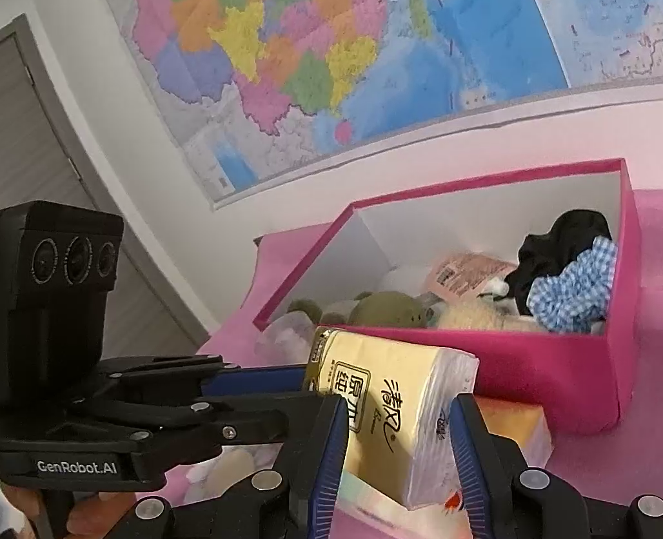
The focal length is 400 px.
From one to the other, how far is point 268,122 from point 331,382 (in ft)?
1.573

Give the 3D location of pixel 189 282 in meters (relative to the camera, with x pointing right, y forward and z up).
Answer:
(-0.562, 1.512, -0.041)

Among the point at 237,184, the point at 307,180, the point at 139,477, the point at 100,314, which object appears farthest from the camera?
the point at 237,184

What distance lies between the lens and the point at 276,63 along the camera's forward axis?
458 mm

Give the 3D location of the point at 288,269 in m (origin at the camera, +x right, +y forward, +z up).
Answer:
(-0.068, 0.634, 0.000)

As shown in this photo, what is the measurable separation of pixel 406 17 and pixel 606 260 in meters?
0.271

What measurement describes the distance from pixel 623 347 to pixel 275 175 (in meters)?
0.558

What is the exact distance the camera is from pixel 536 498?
0.211ft

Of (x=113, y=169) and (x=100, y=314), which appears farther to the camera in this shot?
(x=113, y=169)

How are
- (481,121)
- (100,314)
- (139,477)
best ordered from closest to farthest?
(139,477) < (100,314) < (481,121)

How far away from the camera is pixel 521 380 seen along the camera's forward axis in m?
0.183

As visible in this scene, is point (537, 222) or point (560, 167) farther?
point (537, 222)

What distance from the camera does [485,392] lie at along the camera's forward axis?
206mm

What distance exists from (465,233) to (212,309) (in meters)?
1.320

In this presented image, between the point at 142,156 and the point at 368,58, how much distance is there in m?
0.866

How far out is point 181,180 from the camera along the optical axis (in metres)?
0.914

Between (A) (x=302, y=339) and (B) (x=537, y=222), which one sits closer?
(A) (x=302, y=339)

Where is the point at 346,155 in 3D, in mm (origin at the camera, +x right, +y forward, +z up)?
(15, 490, 143)

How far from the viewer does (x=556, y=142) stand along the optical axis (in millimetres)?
296

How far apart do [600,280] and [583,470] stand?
0.390 feet

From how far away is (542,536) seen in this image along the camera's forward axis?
5.5 centimetres

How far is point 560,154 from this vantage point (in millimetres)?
301

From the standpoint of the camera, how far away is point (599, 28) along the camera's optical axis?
0.206m
